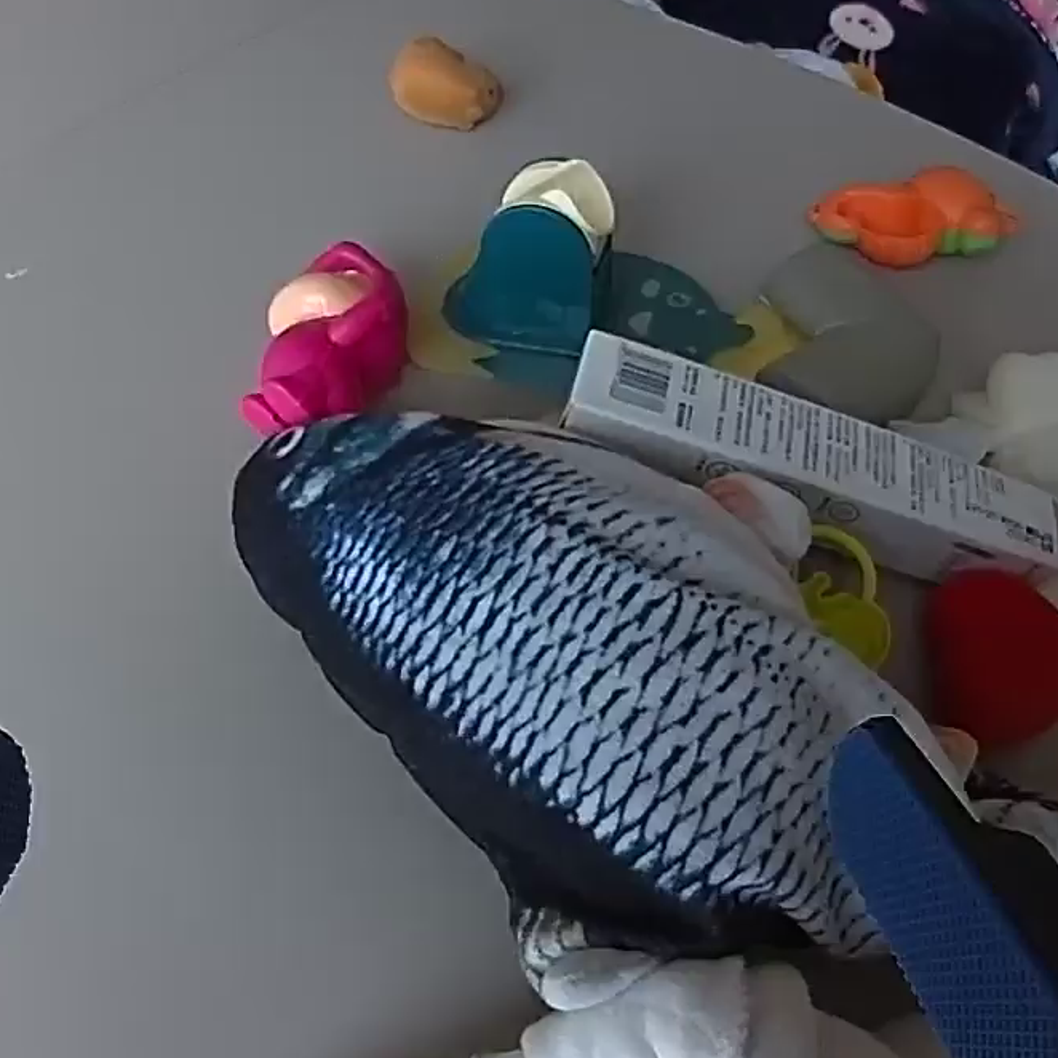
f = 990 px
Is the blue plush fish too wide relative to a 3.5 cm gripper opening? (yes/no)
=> Yes.
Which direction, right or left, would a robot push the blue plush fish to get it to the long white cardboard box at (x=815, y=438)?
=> right
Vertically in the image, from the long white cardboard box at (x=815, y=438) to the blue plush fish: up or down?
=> down
